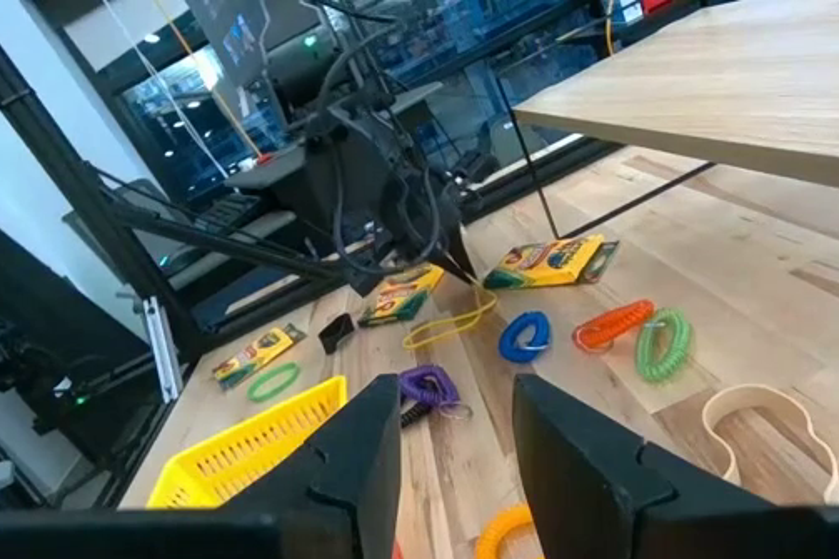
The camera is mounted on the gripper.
In a left-to-right scan of the image, is the yellow basket near column 212, row 469 met before or after the midpoint?
Answer: before
In the camera's view, which way, left or right, should the orange coil near column 597, row 332 be pushed to move it away from the gripper?
Answer: right
Seen from the wrist camera, should the robot steer its gripper left or right to retreat from the orange coil near column 597, row 332?
Answer: left
